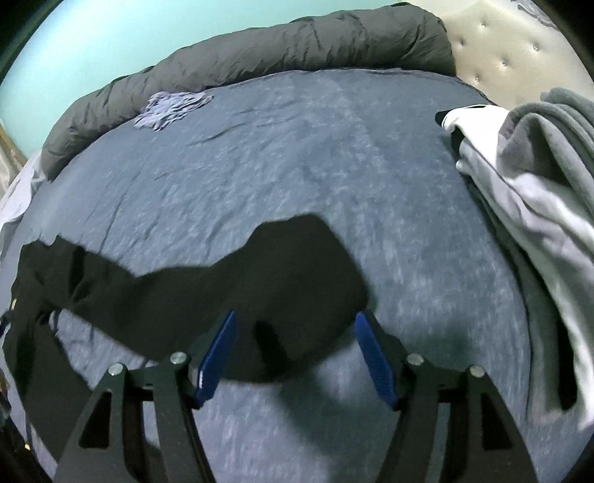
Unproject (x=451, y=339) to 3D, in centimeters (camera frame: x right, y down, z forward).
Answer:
(12.5, 6.9, 14.4)

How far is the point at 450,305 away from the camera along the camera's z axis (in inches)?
6.23

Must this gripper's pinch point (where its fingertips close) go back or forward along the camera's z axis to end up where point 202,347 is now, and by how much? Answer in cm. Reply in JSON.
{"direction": "back", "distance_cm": 5.1}

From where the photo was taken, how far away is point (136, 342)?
172 mm

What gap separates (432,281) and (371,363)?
127 millimetres

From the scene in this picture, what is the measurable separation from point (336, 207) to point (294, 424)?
0.207 meters

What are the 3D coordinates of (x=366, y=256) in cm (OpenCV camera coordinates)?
(6.3, 0.2, 20.0)

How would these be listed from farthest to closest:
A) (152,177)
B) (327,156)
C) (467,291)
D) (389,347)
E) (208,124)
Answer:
(208,124) > (152,177) > (327,156) > (467,291) > (389,347)

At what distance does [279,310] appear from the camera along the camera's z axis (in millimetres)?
151

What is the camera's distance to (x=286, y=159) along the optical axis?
0.961ft

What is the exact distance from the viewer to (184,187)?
297mm

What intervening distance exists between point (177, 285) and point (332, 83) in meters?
0.560

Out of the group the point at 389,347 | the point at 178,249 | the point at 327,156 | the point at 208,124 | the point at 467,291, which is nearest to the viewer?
the point at 389,347

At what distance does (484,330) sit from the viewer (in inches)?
5.40

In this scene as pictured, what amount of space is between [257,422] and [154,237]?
0.809 feet

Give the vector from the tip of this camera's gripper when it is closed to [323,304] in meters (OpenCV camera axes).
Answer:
(0.017, -0.002, 0.024)

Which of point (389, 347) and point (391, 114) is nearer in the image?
point (389, 347)

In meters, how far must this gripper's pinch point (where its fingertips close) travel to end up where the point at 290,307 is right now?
0.023

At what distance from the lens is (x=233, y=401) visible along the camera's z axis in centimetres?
14.9

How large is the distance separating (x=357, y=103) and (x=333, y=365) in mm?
452

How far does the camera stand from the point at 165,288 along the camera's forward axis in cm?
18.4

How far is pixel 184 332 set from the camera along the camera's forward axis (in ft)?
0.541

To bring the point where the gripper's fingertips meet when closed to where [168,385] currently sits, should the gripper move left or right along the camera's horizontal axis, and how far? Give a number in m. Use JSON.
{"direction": "left", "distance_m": 0.042}

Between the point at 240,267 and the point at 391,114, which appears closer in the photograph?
the point at 240,267

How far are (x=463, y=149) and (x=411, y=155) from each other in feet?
0.273

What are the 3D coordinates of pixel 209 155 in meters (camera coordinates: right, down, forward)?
(-0.146, -0.165, 0.333)

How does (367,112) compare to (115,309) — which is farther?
(367,112)
